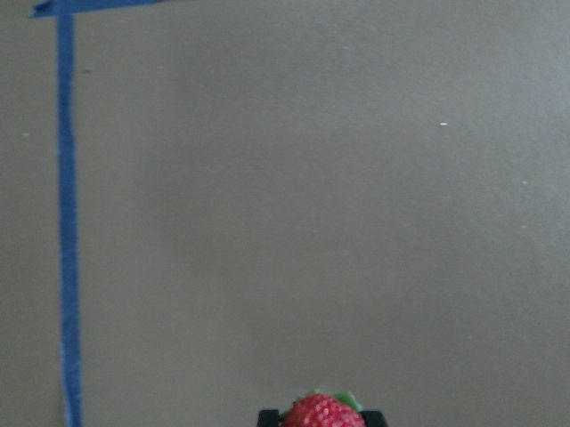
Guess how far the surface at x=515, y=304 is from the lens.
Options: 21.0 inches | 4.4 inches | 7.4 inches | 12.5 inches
7.4 inches
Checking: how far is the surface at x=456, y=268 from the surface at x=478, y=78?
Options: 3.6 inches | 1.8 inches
3.6 inches
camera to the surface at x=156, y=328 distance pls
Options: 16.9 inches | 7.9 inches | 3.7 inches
7.9 inches
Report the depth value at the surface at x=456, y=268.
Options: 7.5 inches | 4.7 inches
7.5 inches
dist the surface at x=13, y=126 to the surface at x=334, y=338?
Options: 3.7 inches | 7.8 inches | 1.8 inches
7.8 inches
